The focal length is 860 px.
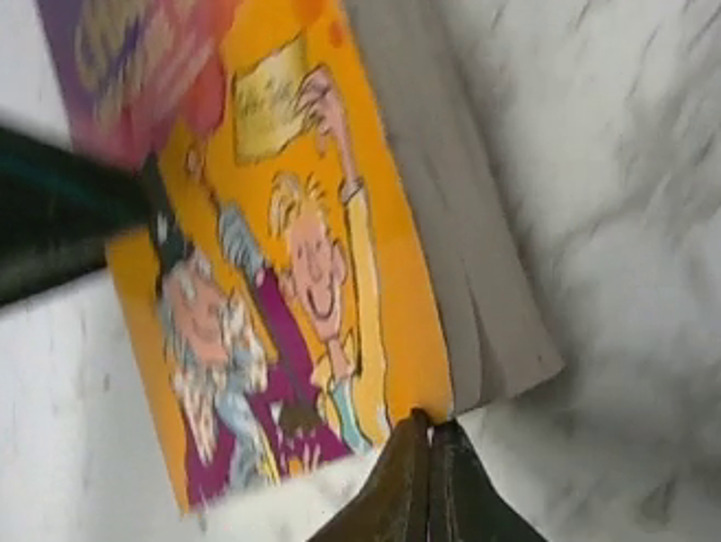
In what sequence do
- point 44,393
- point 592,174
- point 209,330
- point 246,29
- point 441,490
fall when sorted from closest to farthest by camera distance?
point 441,490
point 592,174
point 246,29
point 209,330
point 44,393

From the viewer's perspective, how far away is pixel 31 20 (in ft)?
1.00

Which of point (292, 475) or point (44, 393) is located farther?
point (44, 393)

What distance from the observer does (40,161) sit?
18.4 centimetres

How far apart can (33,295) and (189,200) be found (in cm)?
7.7

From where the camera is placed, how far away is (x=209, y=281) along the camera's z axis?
19.8cm

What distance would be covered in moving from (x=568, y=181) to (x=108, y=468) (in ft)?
0.70

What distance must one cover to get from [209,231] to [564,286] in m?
0.09

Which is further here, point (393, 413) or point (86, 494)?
point (86, 494)

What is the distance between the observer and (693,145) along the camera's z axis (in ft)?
0.40

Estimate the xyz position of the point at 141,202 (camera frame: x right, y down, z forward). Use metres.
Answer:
(-0.048, -0.015, 0.194)

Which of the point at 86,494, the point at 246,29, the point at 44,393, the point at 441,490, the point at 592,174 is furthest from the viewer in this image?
the point at 44,393

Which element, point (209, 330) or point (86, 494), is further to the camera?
point (86, 494)

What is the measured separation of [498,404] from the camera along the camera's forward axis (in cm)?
15.4

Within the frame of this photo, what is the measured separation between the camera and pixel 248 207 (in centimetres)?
17.9

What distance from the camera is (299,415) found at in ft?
0.58

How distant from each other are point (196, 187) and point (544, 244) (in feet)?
0.28

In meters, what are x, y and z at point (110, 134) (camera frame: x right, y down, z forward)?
(-0.063, -0.034, 0.228)

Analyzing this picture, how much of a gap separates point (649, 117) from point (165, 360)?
142 millimetres

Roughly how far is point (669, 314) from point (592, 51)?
0.04 metres

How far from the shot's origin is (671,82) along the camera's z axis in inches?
4.83

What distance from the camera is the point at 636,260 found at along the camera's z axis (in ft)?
0.43

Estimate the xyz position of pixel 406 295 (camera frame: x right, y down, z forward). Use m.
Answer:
(0.008, 0.004, 0.144)
